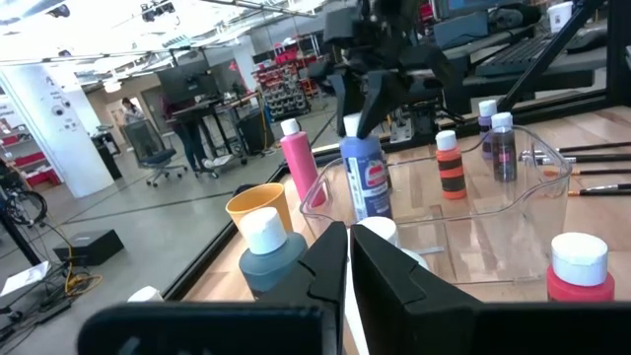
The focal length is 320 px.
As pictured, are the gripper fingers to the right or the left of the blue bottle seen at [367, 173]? Left.
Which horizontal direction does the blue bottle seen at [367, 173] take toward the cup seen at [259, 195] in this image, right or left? Left.
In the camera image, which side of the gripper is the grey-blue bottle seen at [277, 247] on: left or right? Left.
